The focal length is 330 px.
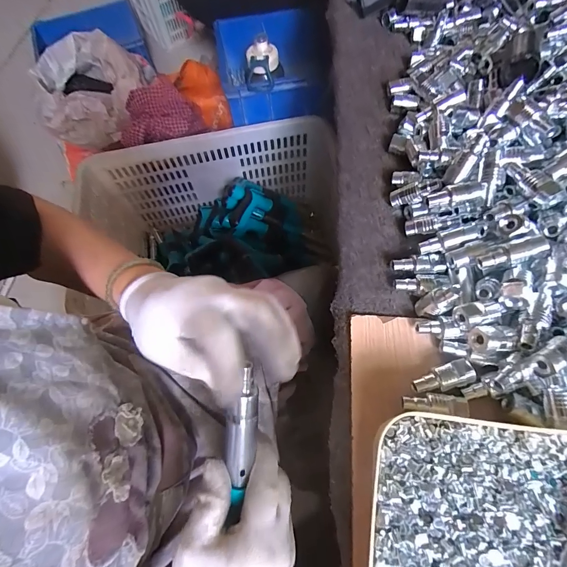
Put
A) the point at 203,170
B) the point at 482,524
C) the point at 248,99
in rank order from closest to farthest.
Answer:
the point at 482,524 → the point at 248,99 → the point at 203,170

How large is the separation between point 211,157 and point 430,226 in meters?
0.65

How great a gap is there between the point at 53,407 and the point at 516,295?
36.2 centimetres

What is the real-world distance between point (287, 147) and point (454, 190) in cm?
60.8

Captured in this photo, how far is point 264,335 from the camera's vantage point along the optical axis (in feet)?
0.71

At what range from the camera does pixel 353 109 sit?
44.6 centimetres

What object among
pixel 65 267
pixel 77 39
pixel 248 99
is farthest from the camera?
pixel 77 39

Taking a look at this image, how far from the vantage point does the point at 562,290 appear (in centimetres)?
26.9

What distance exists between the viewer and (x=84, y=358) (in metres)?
0.26

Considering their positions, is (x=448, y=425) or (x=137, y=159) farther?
(x=137, y=159)

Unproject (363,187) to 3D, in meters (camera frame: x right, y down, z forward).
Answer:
(0.096, -0.114, 0.389)

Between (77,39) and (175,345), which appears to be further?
(77,39)

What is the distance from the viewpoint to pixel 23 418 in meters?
0.20

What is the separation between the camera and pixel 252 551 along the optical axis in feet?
0.72

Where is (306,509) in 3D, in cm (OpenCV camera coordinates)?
(3.3, 33.2, 47.7)

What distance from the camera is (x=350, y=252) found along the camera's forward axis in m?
0.36

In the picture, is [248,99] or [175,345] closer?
[175,345]

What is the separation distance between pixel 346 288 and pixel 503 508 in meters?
0.21

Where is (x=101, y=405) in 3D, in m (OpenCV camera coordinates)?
(-0.143, 0.096, 0.257)

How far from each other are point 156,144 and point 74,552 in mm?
762

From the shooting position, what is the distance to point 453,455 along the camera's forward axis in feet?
0.77

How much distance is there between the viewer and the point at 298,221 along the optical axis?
0.91 metres

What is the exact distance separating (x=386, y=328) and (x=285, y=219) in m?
0.63
